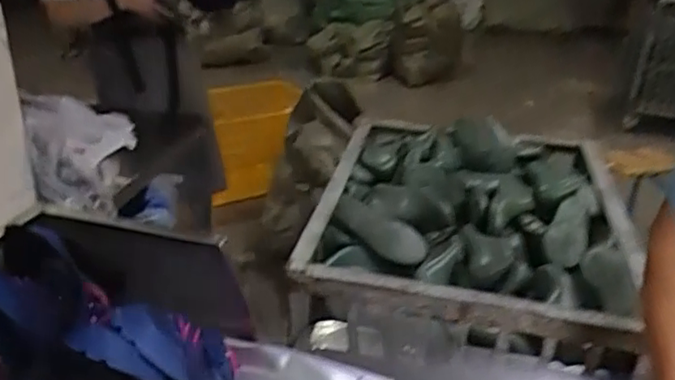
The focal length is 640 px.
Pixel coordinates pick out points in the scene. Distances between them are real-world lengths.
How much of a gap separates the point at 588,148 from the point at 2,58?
4.089ft

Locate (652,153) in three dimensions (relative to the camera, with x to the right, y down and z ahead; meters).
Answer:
(1.071, -0.123, 2.159)

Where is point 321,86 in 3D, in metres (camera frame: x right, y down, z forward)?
(-0.062, -0.405, 2.487)

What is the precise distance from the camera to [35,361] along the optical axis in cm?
78.8

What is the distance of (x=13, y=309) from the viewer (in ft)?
2.568

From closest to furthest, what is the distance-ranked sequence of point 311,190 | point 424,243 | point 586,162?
point 424,243 < point 586,162 < point 311,190

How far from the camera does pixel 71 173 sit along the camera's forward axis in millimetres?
1102

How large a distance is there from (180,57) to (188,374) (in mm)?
1834

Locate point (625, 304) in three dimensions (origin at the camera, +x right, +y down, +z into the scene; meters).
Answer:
(0.477, 0.189, 1.055)

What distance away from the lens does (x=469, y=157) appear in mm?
1558

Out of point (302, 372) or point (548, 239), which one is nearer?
point (302, 372)

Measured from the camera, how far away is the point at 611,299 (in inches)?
42.04

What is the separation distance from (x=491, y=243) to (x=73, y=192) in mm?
772

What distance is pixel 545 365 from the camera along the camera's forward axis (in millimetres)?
976

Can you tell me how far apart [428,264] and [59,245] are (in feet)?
2.106

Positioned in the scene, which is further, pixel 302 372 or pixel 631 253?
pixel 631 253

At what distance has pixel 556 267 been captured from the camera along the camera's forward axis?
115.4cm

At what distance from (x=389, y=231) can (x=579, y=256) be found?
363mm

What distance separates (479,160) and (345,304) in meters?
0.637

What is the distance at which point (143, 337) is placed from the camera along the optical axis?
2.597ft

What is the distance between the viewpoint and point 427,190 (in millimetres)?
1349

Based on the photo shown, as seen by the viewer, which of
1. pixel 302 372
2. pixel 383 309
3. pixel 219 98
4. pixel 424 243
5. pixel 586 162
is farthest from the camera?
pixel 219 98
